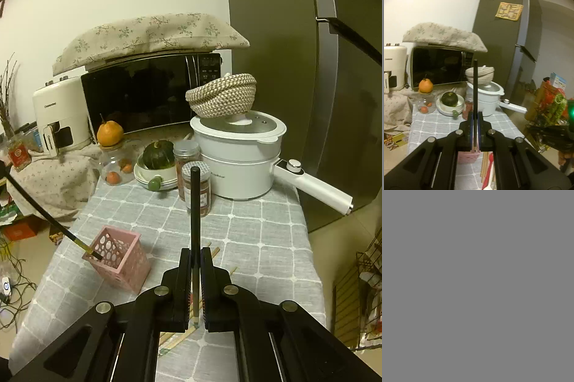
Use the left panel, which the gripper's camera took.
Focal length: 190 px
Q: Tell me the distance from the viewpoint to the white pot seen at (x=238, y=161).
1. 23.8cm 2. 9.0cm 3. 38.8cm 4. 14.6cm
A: 3.
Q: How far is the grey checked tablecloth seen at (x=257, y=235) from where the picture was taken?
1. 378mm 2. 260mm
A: 1.
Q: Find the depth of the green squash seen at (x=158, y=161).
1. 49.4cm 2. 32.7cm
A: 1.
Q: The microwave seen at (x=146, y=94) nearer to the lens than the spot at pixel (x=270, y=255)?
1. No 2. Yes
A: 1.
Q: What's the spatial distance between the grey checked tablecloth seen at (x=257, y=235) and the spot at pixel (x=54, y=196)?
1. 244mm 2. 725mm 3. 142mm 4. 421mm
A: 2.
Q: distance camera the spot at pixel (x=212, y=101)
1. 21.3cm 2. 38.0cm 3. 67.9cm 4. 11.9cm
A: 2.
